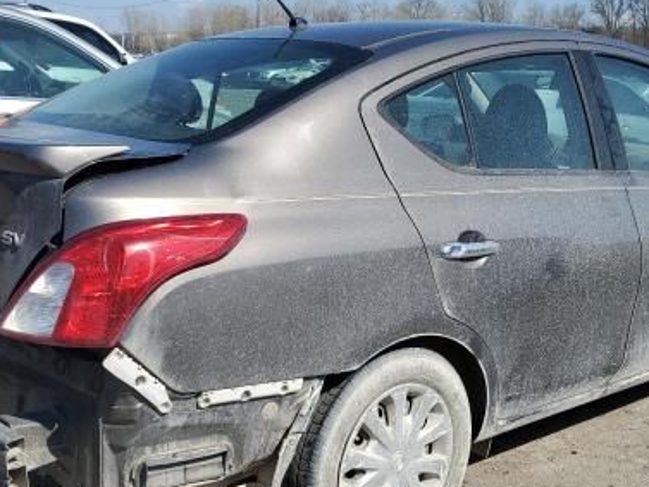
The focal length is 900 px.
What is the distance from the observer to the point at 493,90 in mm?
3162

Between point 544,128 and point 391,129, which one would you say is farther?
point 544,128

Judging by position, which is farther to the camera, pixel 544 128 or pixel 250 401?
pixel 544 128

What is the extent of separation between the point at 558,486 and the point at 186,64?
2139mm

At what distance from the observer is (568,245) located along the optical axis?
10.4 feet

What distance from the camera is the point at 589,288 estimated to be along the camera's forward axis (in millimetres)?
3259

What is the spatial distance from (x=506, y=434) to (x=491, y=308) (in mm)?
1285

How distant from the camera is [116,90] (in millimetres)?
3365

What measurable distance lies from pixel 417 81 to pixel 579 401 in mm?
1420

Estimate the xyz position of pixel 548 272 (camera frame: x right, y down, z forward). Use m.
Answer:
(0.77, 0.10, 3.10)

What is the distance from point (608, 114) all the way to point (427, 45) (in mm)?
935

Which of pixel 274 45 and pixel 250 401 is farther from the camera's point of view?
pixel 274 45

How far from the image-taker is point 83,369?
2.24m

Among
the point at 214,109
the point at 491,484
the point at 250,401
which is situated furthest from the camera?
the point at 491,484

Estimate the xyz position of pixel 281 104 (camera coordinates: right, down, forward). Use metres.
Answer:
(-0.13, -0.41, 2.66)

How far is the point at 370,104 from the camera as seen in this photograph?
276 cm

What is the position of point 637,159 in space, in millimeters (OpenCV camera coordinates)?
(1245, -335, 3615)

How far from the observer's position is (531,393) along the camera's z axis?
3.19 meters

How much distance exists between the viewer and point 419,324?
2704mm

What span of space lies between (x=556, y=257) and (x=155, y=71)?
1616 mm

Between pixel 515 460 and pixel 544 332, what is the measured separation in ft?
2.65

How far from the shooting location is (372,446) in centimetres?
273

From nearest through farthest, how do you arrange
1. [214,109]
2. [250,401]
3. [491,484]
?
[250,401]
[214,109]
[491,484]
